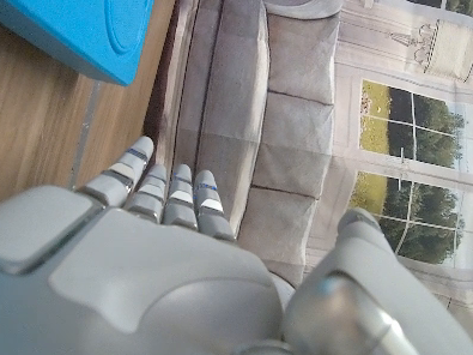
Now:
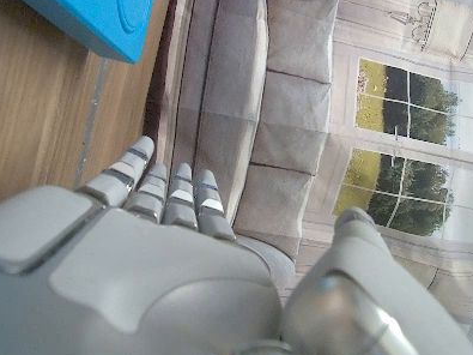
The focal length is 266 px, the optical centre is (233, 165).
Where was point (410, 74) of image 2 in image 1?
[414, 96]
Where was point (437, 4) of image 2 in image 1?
[439, 26]
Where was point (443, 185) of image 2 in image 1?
[453, 210]
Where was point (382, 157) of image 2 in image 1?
[388, 181]
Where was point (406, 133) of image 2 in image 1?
[412, 156]
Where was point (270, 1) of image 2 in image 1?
[270, 23]
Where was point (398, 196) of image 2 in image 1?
[406, 221]
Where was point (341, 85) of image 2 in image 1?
[344, 107]
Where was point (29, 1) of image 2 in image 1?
[1, 19]
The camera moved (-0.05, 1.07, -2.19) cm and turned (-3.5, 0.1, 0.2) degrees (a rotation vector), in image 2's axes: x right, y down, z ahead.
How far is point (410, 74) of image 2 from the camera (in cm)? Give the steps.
Match in image 1: (414, 96)
Lens distortion: small, but non-square pixels can throw off triangulation
Depth by eye ≈ 63.3 cm
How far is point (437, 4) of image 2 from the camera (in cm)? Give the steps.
Match in image 1: (439, 26)
Lens distortion: small, but non-square pixels can throw off triangulation
Depth by eye ≈ 63.4 cm
